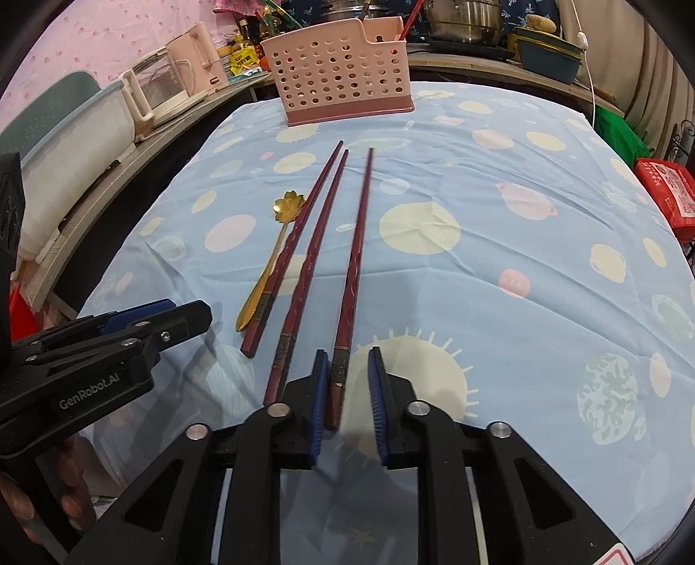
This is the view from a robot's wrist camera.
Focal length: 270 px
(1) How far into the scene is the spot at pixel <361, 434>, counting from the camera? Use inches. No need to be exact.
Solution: 4 inches.
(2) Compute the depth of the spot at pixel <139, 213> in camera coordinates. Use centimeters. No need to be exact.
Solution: 57 centimeters.
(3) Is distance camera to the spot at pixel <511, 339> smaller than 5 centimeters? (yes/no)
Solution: No.
